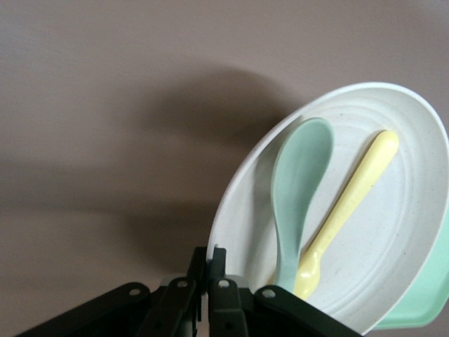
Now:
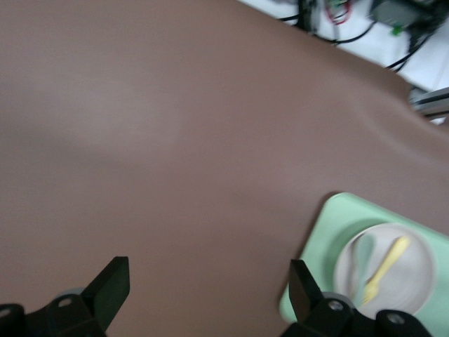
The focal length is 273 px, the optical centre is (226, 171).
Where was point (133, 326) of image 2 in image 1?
out of view
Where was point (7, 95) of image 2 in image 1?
out of view
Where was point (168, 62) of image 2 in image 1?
out of view
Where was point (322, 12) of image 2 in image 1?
out of view
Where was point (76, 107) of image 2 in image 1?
out of view
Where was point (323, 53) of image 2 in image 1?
out of view
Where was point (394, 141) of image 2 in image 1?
out of view
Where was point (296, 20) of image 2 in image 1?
out of view
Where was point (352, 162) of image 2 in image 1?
[340, 44]
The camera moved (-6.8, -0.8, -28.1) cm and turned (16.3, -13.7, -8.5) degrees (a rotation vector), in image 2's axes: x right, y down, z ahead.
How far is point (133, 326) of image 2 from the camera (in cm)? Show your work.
Same point in image 1: out of view, so can't triangulate
Depth ≈ 50.4 cm
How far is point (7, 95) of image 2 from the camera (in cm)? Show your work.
Same point in image 1: out of view, so can't triangulate
Depth ≈ 46.5 cm
